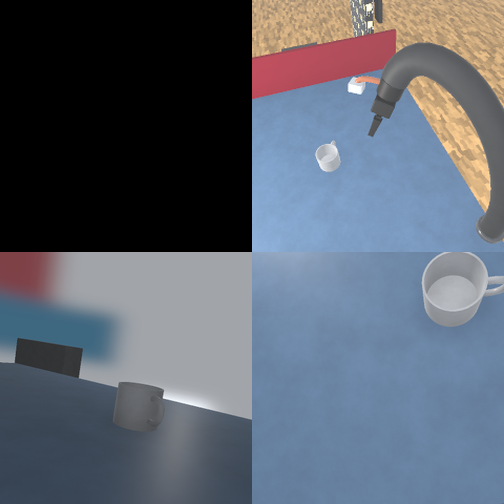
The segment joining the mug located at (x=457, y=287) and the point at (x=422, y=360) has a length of 5.2 inches.
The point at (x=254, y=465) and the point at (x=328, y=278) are 14.2 inches apart.
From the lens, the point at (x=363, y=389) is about 18.7 inches away.
